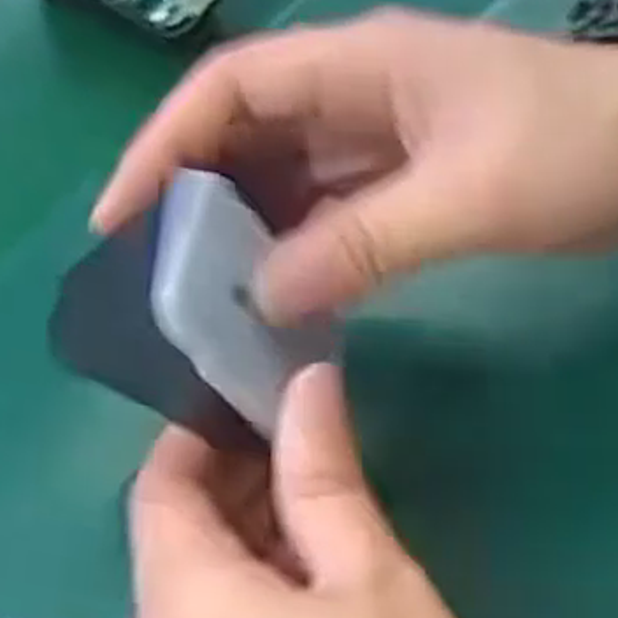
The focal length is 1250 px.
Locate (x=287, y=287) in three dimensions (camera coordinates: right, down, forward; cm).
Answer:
(-0.5, -0.5, 27.7)

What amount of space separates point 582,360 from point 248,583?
0.520ft

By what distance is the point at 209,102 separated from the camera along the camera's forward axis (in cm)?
28.2

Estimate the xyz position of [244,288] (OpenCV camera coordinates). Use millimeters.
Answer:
(-14, -4, 276)

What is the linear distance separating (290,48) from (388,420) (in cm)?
12.1

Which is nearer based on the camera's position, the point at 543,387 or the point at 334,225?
the point at 334,225

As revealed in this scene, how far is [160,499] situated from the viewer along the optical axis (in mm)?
271

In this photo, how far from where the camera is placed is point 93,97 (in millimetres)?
415

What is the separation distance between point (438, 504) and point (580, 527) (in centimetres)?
4.1

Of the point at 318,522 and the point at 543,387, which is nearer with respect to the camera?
the point at 318,522

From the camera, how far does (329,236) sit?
0.281 m

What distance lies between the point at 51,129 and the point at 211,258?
180 millimetres

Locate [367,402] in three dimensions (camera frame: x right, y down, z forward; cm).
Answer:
(1.7, 2.7, 35.6)

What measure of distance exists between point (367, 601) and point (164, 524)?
0.048m

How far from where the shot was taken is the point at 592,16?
0.426 meters

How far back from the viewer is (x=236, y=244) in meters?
0.274

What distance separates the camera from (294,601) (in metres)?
0.242

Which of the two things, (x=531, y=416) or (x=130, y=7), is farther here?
(x=130, y=7)

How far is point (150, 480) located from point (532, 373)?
5.37 inches

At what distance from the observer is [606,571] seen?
35.3 centimetres

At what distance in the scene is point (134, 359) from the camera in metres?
0.284

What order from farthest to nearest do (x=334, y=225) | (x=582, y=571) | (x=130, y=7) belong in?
(x=130, y=7) → (x=582, y=571) → (x=334, y=225)

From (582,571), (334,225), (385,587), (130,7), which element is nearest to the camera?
(385,587)
